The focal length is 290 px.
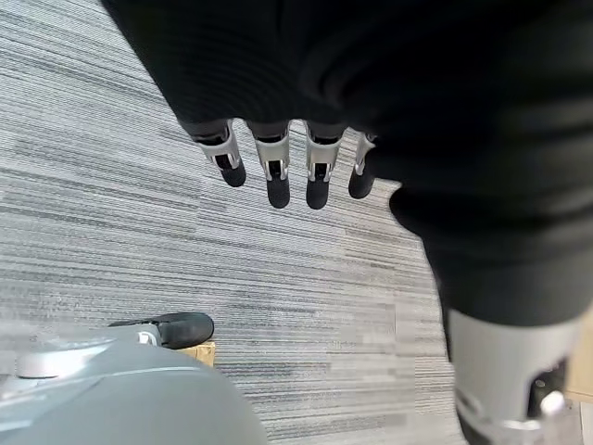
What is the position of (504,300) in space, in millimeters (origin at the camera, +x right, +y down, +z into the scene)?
(47, 14, 67)

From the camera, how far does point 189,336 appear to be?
508 mm

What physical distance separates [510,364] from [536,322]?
0.016 meters

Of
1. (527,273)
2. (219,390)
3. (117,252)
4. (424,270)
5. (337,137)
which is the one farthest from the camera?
(424,270)

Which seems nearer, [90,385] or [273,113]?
[273,113]

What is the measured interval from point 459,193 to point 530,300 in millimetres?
30

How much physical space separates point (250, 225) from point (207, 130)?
1.660 ft

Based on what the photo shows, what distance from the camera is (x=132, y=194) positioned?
21.11 inches

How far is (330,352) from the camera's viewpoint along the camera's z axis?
64.2cm

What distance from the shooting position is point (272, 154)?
0.144 m

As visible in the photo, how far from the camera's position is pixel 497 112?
0.159 feet

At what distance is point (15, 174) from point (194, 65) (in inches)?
23.91

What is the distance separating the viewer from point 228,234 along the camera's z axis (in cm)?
58.7

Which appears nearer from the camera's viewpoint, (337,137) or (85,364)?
(337,137)

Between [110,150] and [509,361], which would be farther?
[110,150]

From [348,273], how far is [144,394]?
1.861 ft

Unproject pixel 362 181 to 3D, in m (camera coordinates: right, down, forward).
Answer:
(0.033, -0.031, 0.158)

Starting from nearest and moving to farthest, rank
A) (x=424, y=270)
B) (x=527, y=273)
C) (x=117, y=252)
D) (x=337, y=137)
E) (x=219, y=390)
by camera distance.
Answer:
(x=527, y=273) → (x=337, y=137) → (x=219, y=390) → (x=117, y=252) → (x=424, y=270)

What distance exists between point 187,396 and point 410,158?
16.9 centimetres

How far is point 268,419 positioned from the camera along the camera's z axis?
57.3 centimetres

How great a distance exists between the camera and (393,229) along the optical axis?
76.0 cm

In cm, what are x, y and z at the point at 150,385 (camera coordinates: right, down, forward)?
(-8.3, 7.9, 15.6)

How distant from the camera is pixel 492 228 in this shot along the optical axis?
6.0 centimetres
